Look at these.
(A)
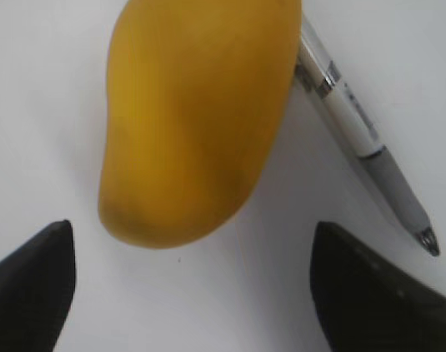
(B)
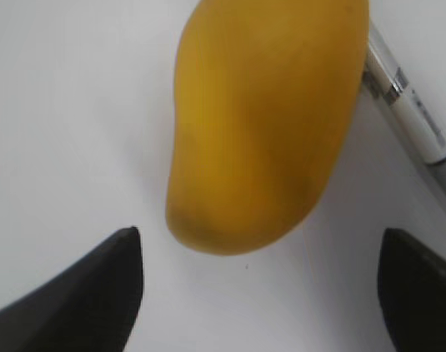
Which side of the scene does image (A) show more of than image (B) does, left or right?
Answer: right
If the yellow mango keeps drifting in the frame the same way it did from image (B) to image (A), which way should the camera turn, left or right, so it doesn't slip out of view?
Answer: left
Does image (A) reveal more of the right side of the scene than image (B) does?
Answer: yes
